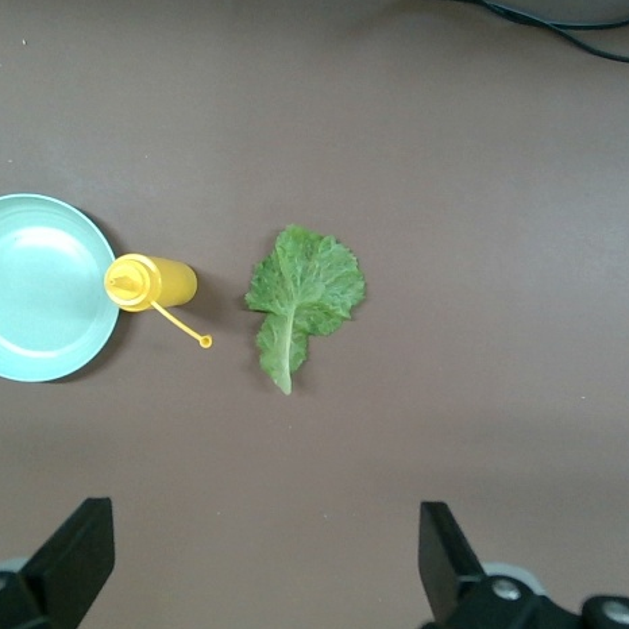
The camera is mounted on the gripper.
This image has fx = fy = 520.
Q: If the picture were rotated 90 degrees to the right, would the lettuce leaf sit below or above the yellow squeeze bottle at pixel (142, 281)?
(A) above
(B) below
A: B
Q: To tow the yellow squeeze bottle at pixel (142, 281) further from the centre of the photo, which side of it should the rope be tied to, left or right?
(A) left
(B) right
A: A
